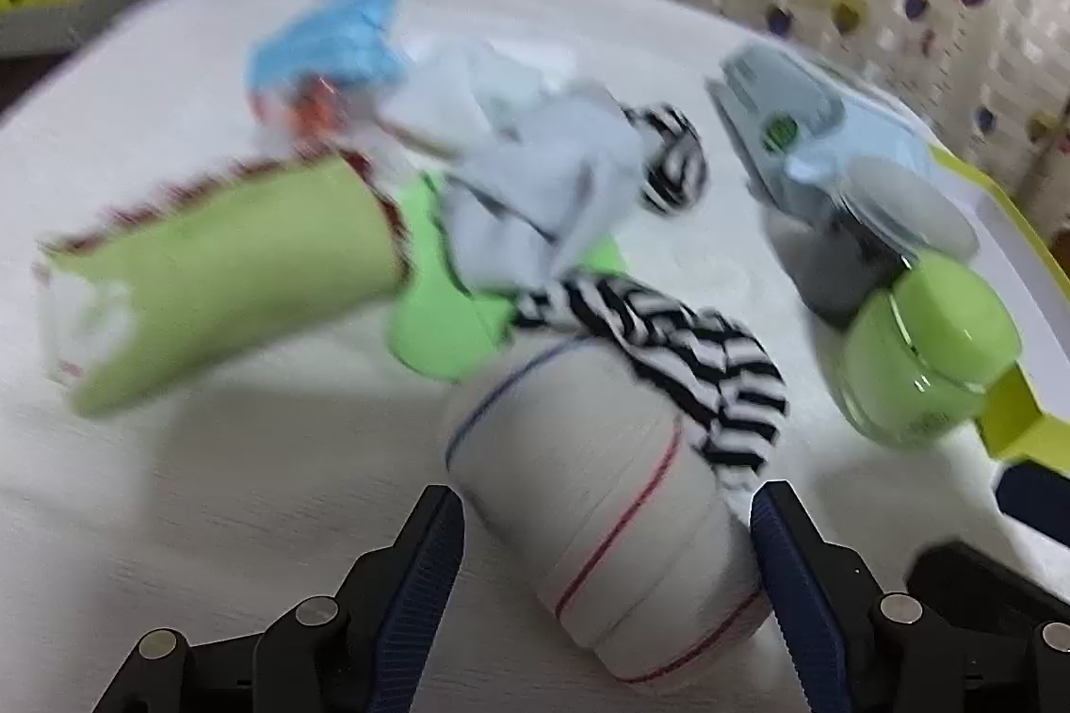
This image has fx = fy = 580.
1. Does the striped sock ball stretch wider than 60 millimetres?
Nope.
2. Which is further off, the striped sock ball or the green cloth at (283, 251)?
The green cloth.
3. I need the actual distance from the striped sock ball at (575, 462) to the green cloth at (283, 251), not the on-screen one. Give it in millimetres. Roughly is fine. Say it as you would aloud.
One hundred millimetres.
